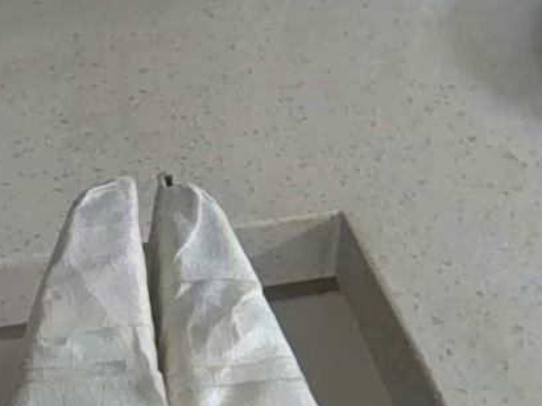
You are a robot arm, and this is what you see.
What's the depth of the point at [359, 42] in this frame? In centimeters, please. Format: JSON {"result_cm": 45.3}
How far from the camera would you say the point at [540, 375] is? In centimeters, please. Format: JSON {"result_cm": 31.0}
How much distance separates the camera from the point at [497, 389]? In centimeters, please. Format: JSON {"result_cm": 30.5}
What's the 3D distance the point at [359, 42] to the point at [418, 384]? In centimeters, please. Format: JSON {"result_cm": 20.1}
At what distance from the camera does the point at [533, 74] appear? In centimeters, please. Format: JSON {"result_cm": 43.6}
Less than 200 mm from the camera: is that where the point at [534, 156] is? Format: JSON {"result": false}
